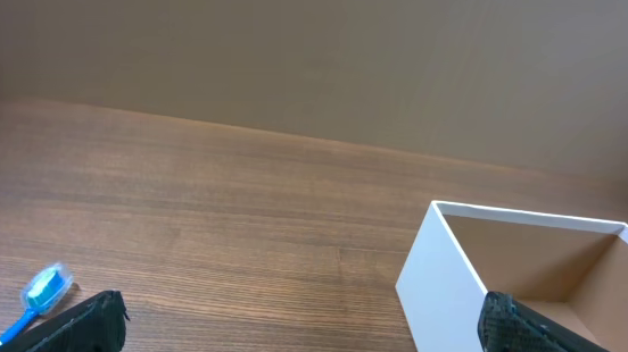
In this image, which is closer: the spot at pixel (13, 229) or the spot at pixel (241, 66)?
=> spot at pixel (13, 229)
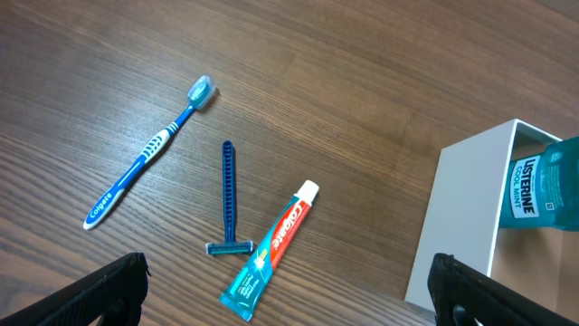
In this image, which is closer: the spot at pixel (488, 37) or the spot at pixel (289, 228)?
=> spot at pixel (289, 228)
